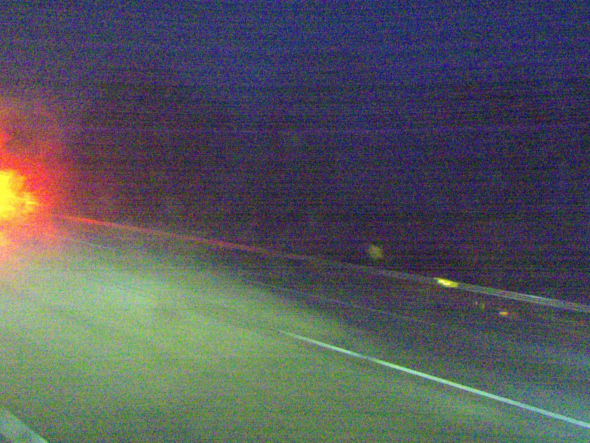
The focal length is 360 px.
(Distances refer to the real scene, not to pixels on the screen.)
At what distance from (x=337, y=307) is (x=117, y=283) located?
4.98m

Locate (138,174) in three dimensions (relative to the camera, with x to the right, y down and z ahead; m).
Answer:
(-21.00, -6.08, 48.38)

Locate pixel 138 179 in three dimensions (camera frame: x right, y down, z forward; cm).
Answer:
(-2094, -539, 4806)

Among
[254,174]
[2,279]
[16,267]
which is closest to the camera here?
[2,279]

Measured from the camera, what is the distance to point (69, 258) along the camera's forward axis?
33.8ft

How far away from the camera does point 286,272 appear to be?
1745 cm

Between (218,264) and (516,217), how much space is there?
1998cm

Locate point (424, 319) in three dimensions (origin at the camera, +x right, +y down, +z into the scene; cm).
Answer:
(299, 220, 850)

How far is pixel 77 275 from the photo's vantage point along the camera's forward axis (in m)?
7.89

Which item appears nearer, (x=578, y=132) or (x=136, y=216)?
(x=578, y=132)

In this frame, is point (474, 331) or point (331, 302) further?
point (331, 302)

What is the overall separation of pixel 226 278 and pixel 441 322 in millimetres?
5858

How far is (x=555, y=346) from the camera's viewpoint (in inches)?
314

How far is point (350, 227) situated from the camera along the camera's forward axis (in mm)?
35442

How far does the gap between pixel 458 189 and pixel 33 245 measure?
42.5 metres

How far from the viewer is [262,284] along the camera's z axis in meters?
10.5

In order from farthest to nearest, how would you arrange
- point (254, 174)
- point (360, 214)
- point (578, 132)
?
1. point (254, 174)
2. point (360, 214)
3. point (578, 132)

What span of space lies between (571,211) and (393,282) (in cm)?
2582

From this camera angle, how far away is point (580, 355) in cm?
742

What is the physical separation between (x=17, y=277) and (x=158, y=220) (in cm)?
3044

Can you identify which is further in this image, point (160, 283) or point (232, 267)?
point (232, 267)

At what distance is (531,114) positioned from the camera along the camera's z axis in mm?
1344

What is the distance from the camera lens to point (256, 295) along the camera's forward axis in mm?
8764
